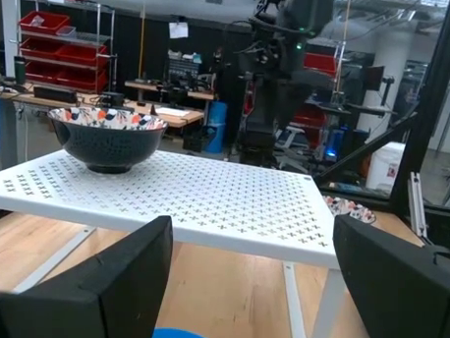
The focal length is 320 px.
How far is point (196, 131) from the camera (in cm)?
319.8
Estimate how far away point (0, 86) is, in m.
2.04
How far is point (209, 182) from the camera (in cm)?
34.6
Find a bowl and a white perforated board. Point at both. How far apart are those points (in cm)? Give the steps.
Bowl: at (110, 138), depth ≈ 29.1 cm
White perforated board: at (241, 203), depth ≈ 30.0 cm
Difference in the image plane ≈ 13.5 cm
Depth difference = 30.0 − 29.1 = 0.9 cm
Straight-line distance = √(difference in the image plane² + depth difference²) = √(13.5² + 0.9²) = 13.5 cm
